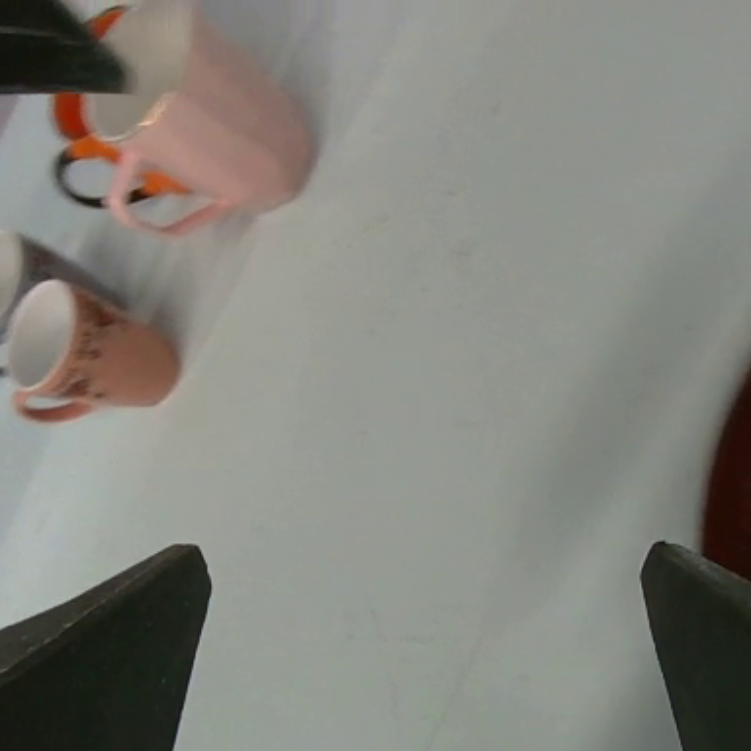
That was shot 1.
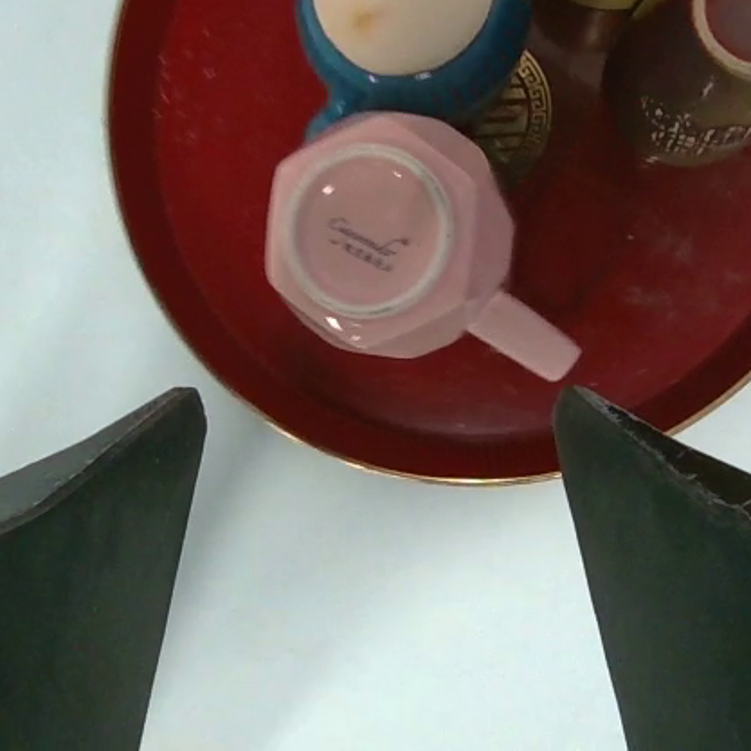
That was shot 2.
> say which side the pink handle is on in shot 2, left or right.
right
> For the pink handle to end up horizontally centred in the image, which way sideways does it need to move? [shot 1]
right
